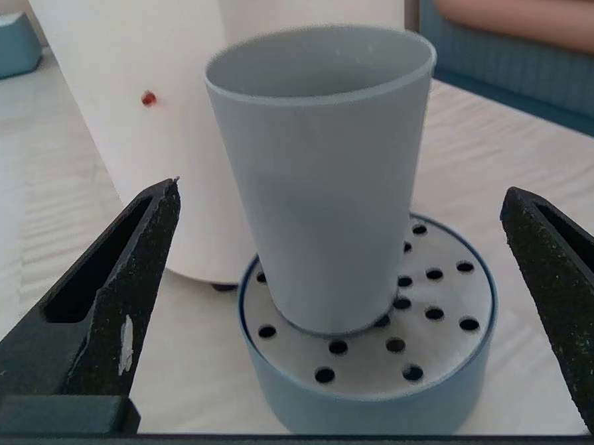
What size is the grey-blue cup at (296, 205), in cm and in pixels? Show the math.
Physical size ≈ 12.2 cm
Opposite edges: (279, 310), (327, 26)
Size in the image = √((327 - 279)² + (310 - 26)²) = 288 px
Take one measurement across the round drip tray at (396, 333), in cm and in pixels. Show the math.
Physical size ≈ 10.8 cm
Opposite edges: (257, 372), (495, 306)
Size in the image = √((495 - 257)² + (372 - 306)²) = 247 px
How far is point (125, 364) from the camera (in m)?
0.090
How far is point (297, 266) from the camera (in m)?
0.167
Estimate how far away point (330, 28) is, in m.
0.174
